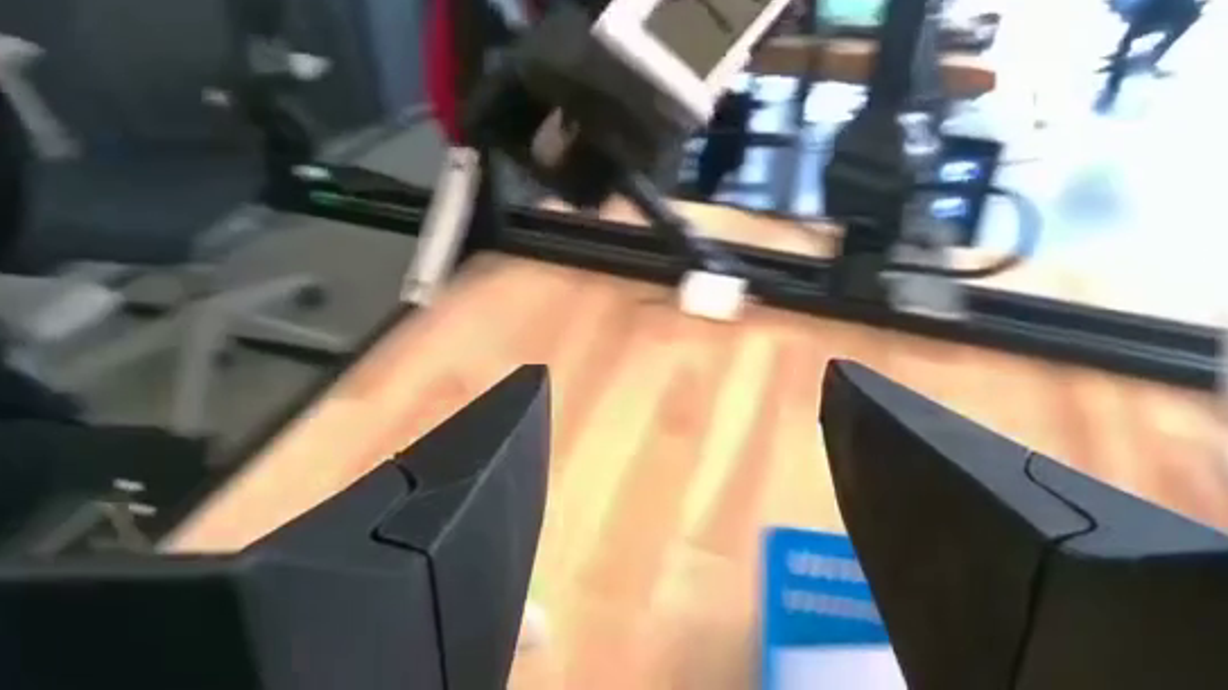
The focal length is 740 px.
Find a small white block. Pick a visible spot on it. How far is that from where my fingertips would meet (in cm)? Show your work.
Where the fingertips would meet: at (703, 401), depth ≈ 10.9 cm
Small white block: at (713, 292), depth ≈ 65.0 cm
Ahead = object depth - fingertip depth = 65.0 - 10.9 = 54.1 cm
Right of the fingertips ≈ 6.2 cm
Down from the fingertips ≈ -0.3 cm
Straight-line distance = √(ahead² + right² + down²) = √(54.1² + 6.2² + (-0.3)²) = 54.5 cm
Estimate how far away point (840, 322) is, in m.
0.648
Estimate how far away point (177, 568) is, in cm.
3.4
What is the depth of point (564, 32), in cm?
23.1
